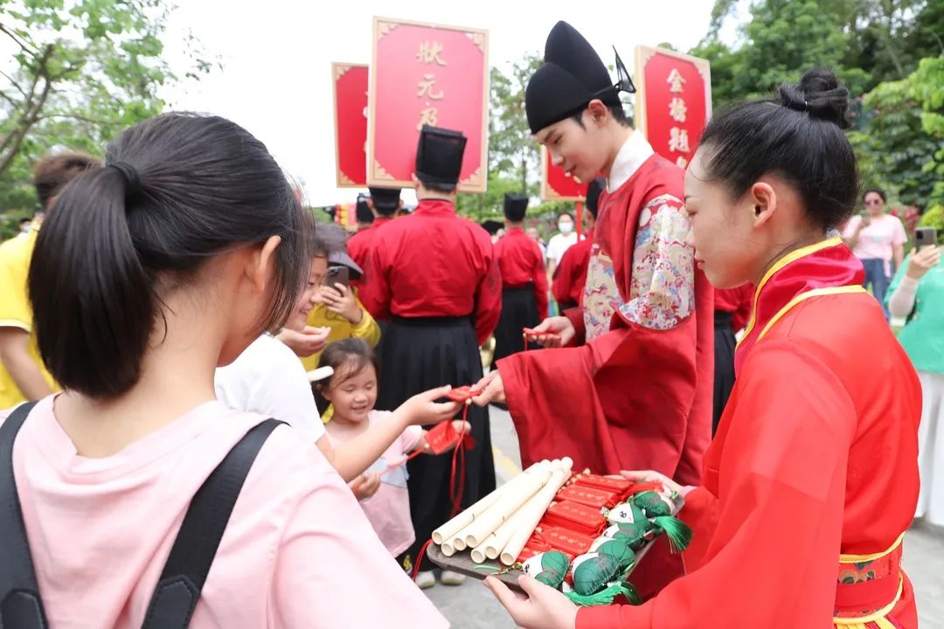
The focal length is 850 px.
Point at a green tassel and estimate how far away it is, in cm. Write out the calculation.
Location: (607, 595)
Edge pixels: (568, 597), (638, 592)
Size in the image = √((638 - 568)² + (597 - 592)²) = 70 px
Real size ≈ 8.8 cm
Distance from the camera = focal length · real size / size in the image = 850 · 8.8 / 70 = 106.9 cm
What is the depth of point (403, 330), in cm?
247.0
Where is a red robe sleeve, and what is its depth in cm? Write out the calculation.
Location: (487, 292)
Edge pixels: (483, 344), (487, 233)
Size in the image = √((487 - 483)² + (344 - 233)²) = 111 px
Real size ≈ 33.4 cm
Distance from the camera = focal length · real size / size in the image = 850 · 33.4 / 111 = 255.8 cm
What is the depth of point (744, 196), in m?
1.089
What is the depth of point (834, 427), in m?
0.941
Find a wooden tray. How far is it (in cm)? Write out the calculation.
Location: (512, 576)
Edge pixels: (429, 560), (663, 535)
Size in the image = √((663 - 429)² + (560 - 535)²) = 235 px
Real size ≈ 31.8 cm
Distance from the camera = focal length · real size / size in the image = 850 · 31.8 / 235 = 115.0 cm
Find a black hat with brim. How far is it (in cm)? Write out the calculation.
Location: (569, 79)
Edge pixels: (528, 117), (617, 56)
Size in the image = √((617 - 528)² + (117 - 56)²) = 108 px
Real size ≈ 21.2 cm
Distance from the camera = focal length · real size / size in the image = 850 · 21.2 / 108 = 166.9 cm
